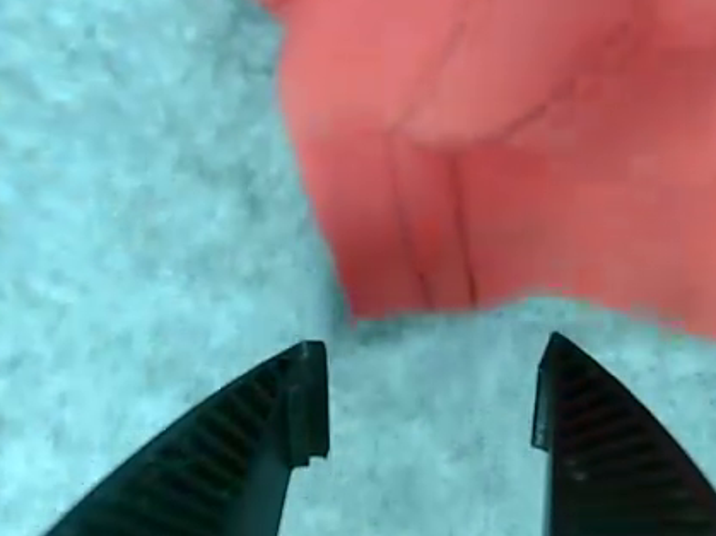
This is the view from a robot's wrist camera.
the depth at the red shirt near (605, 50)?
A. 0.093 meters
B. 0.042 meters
A
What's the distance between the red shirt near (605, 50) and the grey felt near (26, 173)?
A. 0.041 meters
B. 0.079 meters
B
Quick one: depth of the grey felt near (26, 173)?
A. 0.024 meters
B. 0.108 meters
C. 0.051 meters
B
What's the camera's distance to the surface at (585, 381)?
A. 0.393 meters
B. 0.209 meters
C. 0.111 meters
C
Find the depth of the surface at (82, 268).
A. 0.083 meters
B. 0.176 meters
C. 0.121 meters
C
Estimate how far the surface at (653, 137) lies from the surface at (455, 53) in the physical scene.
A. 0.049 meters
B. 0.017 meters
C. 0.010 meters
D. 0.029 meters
D
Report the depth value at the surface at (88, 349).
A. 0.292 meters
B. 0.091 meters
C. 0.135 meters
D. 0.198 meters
C
